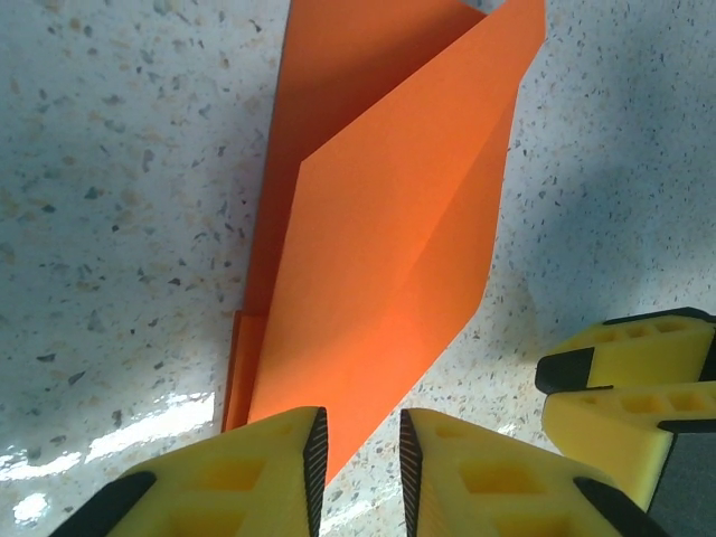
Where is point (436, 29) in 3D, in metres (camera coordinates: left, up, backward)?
(-0.025, 0.075, -0.136)

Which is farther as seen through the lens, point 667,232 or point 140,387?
point 667,232

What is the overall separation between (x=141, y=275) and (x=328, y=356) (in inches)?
2.04

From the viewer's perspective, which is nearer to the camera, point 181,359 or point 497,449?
point 497,449

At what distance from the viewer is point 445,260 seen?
0.497ft

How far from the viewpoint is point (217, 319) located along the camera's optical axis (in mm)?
115

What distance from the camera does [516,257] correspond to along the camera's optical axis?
178 mm

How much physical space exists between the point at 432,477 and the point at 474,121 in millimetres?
100

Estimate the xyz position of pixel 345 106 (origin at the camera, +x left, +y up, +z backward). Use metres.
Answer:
(0.004, 0.046, -0.124)

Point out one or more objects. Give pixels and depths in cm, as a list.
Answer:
- paper [380,246]: 11.9 cm

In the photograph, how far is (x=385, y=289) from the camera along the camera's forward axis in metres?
0.126

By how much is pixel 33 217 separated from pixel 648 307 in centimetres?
29.1

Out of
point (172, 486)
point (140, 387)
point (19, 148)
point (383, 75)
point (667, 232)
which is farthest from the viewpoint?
point (667, 232)

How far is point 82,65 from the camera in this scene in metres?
0.090

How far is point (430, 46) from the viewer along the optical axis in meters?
0.136

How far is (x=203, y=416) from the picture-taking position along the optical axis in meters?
0.117

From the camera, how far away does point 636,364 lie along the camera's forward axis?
0.551 feet

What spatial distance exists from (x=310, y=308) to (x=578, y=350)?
0.395 feet
